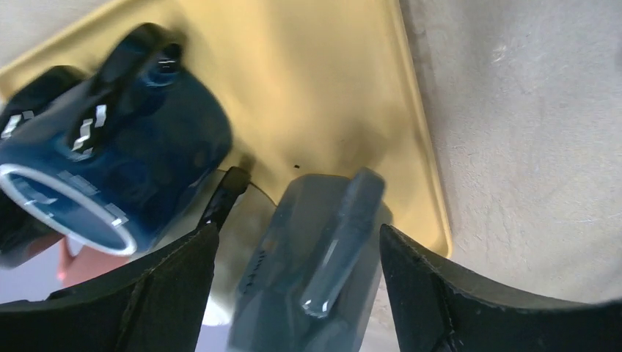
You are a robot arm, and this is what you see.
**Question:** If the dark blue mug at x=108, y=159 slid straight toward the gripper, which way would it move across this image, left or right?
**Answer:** right

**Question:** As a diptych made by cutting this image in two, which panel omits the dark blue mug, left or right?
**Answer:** right

